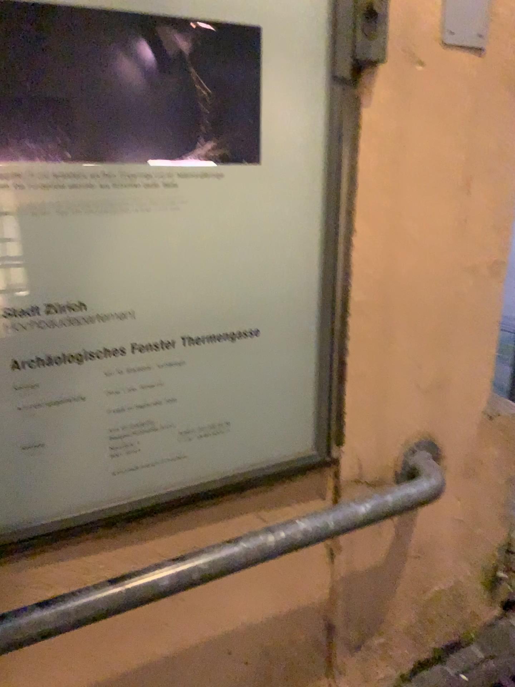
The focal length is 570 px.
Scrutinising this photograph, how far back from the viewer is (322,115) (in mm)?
733

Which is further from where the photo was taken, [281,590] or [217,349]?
[281,590]

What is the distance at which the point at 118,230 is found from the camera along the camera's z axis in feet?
2.16

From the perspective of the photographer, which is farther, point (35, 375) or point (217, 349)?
point (217, 349)

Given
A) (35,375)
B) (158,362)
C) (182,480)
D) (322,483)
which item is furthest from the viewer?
(322,483)

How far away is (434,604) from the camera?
1.12 metres

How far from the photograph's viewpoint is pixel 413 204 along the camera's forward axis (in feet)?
2.75

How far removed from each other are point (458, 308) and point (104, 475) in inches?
24.0

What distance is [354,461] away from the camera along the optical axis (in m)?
0.92

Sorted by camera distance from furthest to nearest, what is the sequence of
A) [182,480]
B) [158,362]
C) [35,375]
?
[182,480] → [158,362] → [35,375]

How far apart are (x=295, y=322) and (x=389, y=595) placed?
1.95 ft

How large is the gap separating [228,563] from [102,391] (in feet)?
0.92

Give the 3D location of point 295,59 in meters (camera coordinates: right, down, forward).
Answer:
(0.05, -0.34, 0.70)

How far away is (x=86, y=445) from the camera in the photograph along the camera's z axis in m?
0.71

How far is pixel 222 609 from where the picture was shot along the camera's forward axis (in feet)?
2.92

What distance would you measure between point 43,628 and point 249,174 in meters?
0.58

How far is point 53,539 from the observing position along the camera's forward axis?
73cm

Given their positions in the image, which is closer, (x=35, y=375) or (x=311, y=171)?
(x=35, y=375)

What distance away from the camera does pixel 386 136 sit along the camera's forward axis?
784 mm

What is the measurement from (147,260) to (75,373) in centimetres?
16

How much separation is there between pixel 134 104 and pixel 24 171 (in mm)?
303

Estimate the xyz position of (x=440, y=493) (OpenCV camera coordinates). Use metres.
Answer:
(0.32, 0.28, 1.01)

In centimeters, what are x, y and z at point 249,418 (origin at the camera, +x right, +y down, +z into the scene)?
(-1, 12, 81)
